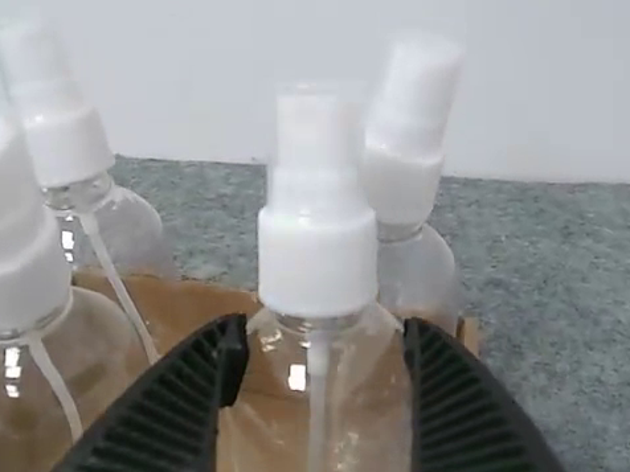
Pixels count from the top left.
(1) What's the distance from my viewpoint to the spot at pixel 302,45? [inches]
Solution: Close to 13.5 inches.
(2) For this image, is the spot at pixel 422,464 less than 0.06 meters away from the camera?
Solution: No.
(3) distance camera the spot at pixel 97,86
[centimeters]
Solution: Depth: 38.4 centimeters.
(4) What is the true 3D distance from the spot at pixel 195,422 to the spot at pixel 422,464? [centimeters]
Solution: Close to 3.6 centimeters.
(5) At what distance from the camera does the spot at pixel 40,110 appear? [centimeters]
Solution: 16.0 centimeters.
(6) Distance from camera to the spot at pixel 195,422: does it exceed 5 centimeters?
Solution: Yes.
